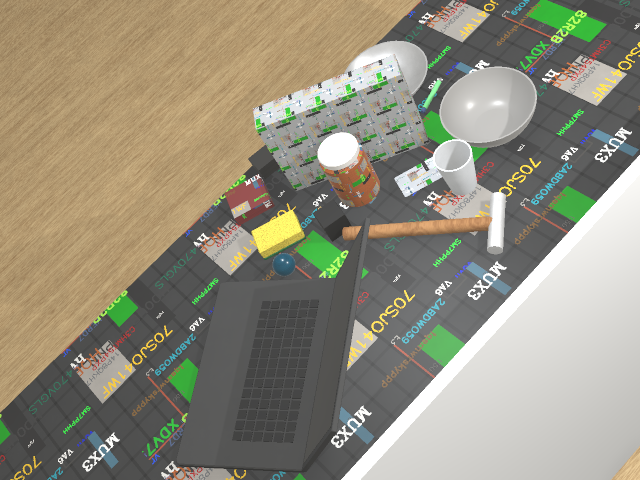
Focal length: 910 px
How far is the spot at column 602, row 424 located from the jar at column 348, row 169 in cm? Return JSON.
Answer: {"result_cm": 67}
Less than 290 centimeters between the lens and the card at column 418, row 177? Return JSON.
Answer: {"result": true}
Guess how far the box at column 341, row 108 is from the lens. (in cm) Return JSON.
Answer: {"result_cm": 161}
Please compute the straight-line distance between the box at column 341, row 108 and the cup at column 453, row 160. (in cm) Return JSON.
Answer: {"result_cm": 22}
